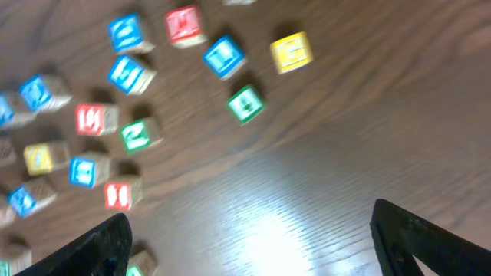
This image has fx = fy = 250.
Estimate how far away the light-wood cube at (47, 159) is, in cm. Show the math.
Actual size ≈ 3.4 cm
Edge pixels: (45, 143), (49, 172)
Apparent size = √((49 - 45)² + (172 - 143)²) = 29 px
Distance from the camera = focal length · actual size / apparent size = 250 · 3.4 / 29 = 29.3 cm
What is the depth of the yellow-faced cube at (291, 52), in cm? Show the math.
Actual size ≈ 3.2 cm
Edge pixels: (286, 36), (297, 68)
Apparent size = √((297 - 286)² + (68 - 36)²) = 34 px
Distance from the camera = focal length · actual size / apparent size = 250 · 3.2 / 34 = 23.5 cm
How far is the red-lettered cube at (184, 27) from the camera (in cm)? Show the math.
Actual size ≈ 3.5 cm
Edge pixels: (168, 32), (200, 23)
Apparent size = √((200 - 168)² + (32 - 23)²) = 33 px
Distance from the camera = focal length · actual size / apparent size = 250 · 3.5 / 33 = 26.5 cm
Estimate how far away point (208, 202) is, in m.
0.308
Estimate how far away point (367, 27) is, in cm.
25.9
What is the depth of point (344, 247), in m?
0.300
